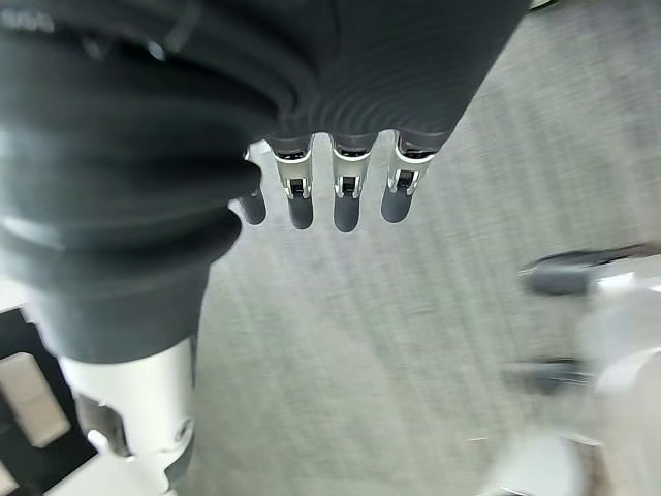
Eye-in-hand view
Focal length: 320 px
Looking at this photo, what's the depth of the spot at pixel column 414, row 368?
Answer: From where the picture was taken, the spot at pixel column 414, row 368 is about 30.5 in away.
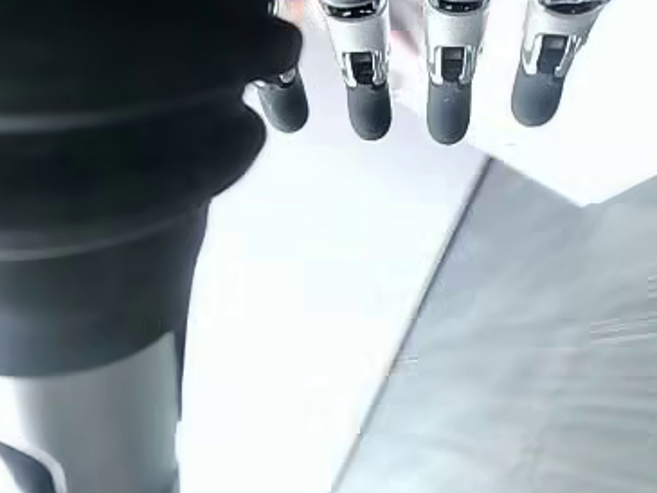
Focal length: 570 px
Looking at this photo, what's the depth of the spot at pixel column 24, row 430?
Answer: From where the picture was taken, the spot at pixel column 24, row 430 is about 2.6 in away.
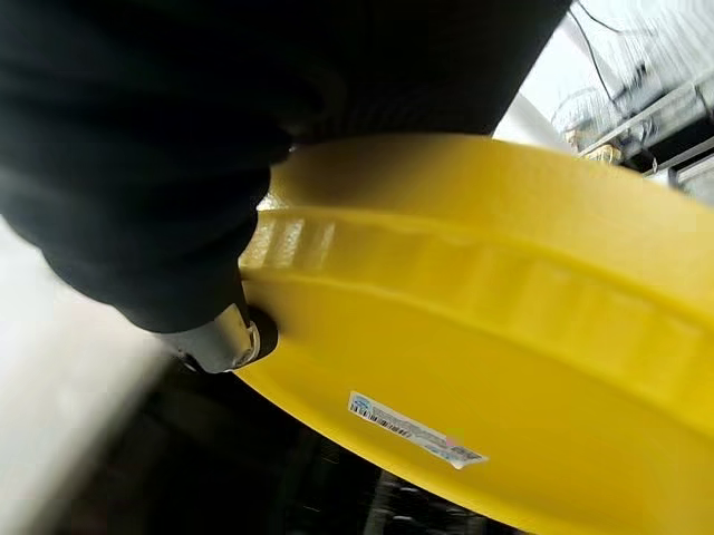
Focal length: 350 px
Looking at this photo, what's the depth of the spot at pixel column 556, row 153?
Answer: From where the picture was taken, the spot at pixel column 556, row 153 is about 2.5 in away.
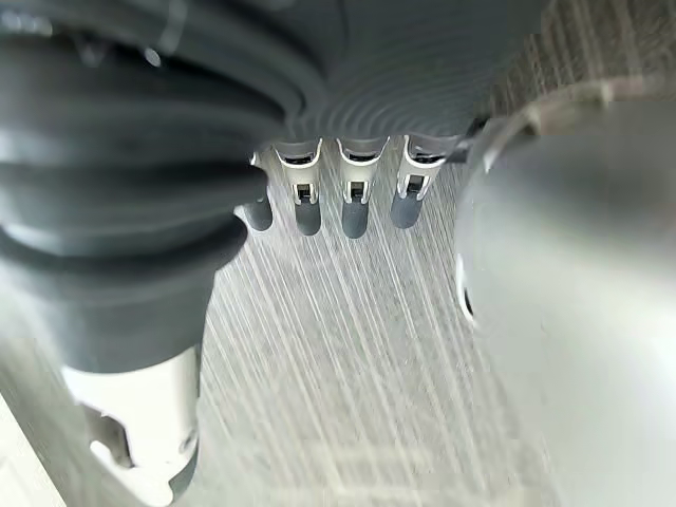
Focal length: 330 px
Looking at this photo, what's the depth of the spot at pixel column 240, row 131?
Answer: From where the picture was taken, the spot at pixel column 240, row 131 is about 2.5 in away.
